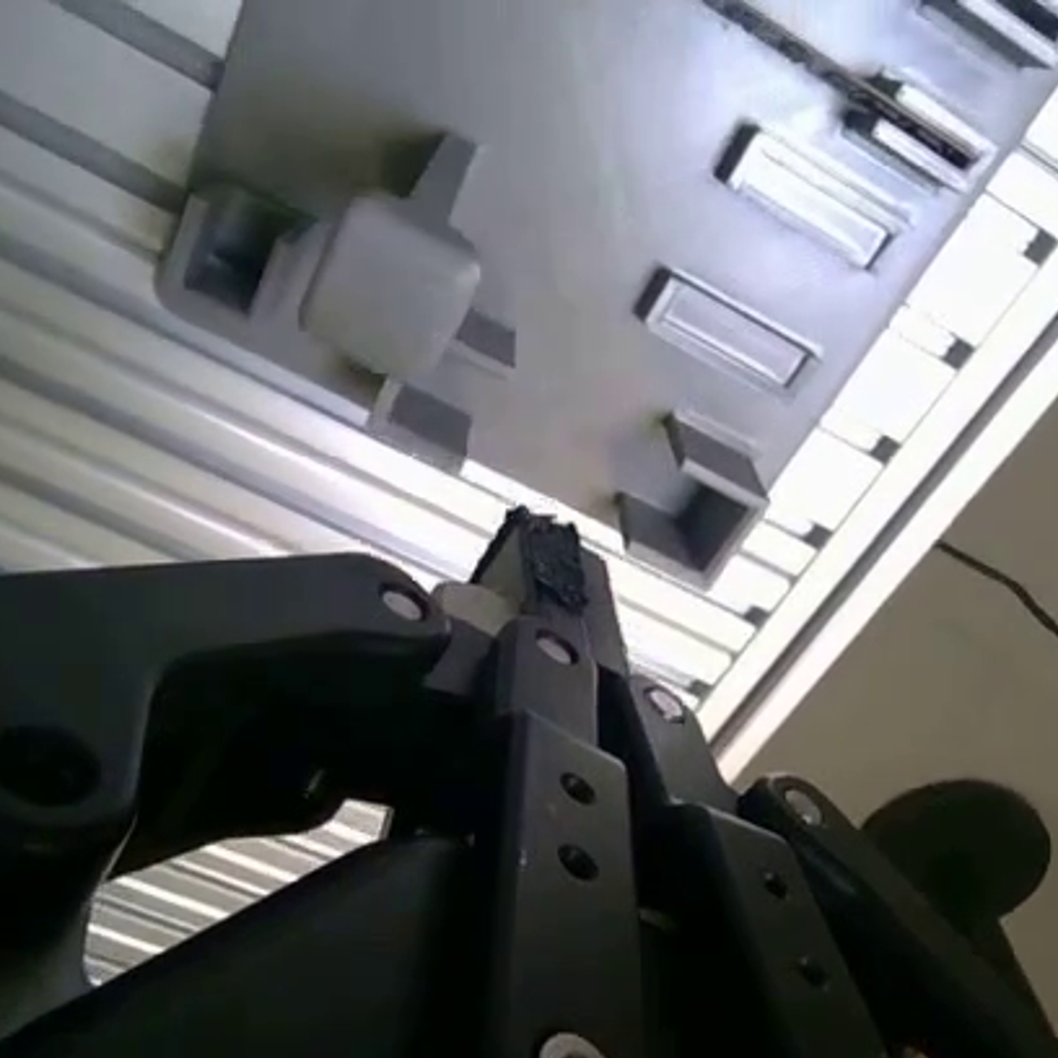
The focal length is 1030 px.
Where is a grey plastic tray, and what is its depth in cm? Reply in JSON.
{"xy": [587, 247], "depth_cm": 32.0}
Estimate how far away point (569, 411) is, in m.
0.350
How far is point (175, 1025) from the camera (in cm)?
6.2
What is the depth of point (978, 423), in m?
0.362
